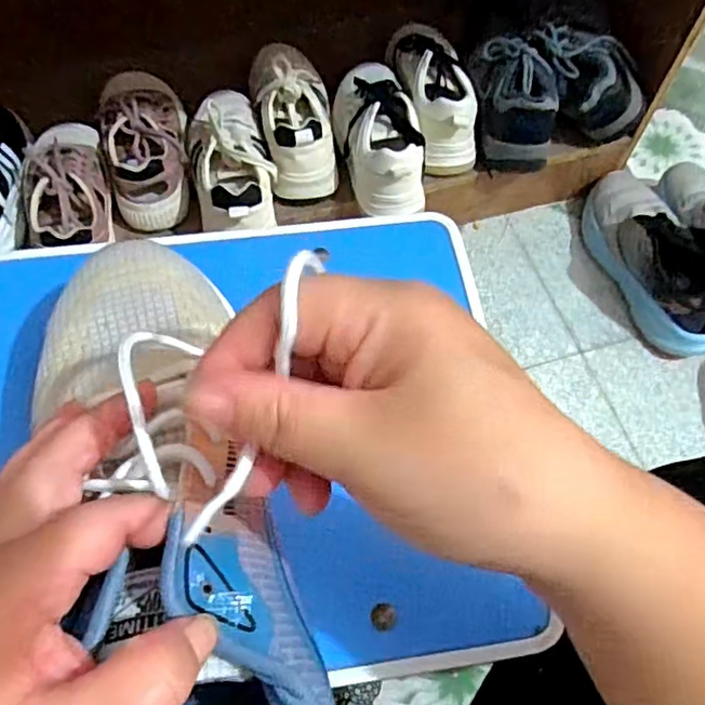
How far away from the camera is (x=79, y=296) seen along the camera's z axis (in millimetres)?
284

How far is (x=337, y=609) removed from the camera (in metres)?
0.275

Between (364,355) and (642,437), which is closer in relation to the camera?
(364,355)

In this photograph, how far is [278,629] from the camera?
0.642 feet

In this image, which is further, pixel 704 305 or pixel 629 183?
pixel 629 183

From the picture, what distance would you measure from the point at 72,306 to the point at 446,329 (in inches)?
7.49

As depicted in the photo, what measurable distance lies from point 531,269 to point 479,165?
0.540 ft

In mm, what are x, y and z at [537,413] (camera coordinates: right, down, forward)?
(47, 16, 163)

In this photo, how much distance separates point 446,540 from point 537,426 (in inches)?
1.44

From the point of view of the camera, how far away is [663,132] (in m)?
1.042

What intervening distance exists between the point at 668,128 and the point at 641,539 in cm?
107.7

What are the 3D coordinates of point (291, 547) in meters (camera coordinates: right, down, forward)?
(-0.026, 0.085, 0.277)

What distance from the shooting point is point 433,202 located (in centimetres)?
82.5

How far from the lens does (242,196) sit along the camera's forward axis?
693 millimetres

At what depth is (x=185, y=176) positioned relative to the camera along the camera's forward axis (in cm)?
77.7

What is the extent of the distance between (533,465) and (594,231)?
0.835 metres

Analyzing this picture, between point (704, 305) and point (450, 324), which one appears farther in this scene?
point (704, 305)

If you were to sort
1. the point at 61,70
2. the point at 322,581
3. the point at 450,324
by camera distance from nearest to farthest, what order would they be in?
the point at 450,324 < the point at 322,581 < the point at 61,70

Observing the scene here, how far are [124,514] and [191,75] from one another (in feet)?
3.304

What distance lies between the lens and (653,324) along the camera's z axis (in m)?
0.829

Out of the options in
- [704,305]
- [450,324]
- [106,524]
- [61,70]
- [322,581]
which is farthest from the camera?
[61,70]

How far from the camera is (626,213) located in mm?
882

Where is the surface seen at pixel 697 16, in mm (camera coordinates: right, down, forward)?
(407, -396, 754)
